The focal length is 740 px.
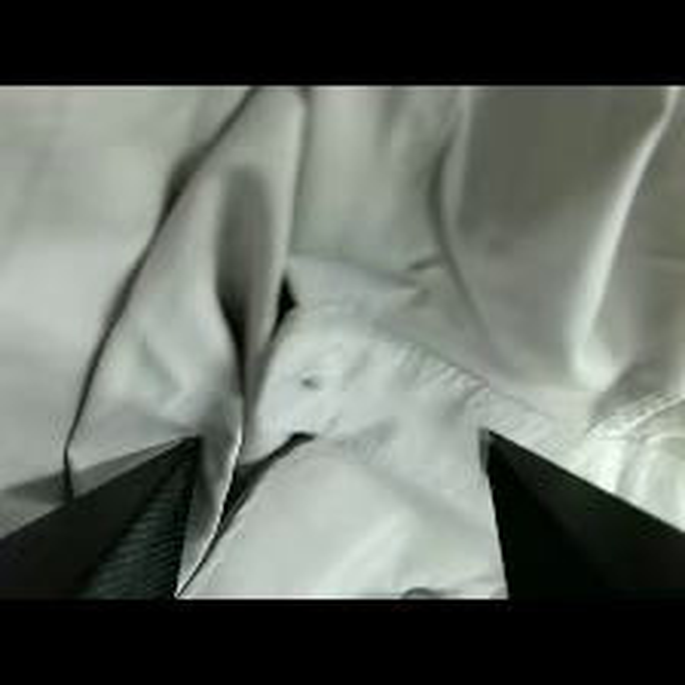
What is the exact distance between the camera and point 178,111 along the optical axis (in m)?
0.123

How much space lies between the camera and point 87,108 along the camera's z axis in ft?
0.370

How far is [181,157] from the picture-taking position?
0.127 m

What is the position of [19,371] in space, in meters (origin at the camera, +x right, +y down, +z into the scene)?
(-0.050, 0.003, 0.123)

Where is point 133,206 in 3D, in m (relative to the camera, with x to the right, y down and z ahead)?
(-0.032, -0.025, 0.125)

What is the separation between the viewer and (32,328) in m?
0.122

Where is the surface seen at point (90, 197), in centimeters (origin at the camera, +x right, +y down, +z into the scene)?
(-3.7, -2.5, 11.9)

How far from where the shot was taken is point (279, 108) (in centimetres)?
12.8

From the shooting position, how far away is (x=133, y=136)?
4.70 inches

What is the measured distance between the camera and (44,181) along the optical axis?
0.371ft

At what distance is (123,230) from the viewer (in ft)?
0.411

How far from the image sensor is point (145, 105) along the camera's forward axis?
0.119 metres
